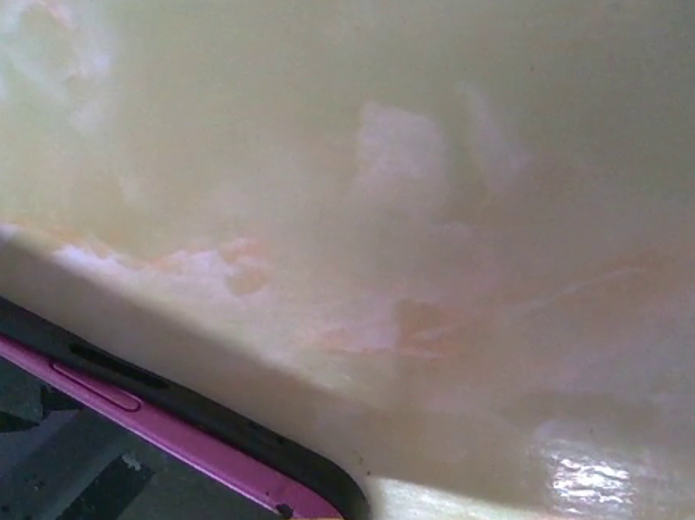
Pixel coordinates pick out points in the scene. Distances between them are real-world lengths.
* **range the spot at pixel column 268, row 474 to the spot at pixel column 662, row 414:** 6 cm
* **camera-to-spot at pixel column 468, row 65 distance:** 9 cm
* **the spot at pixel column 668, row 83 range from camera:** 8 cm
* **the spot at pixel column 489, row 254 depth estimate:** 9 cm
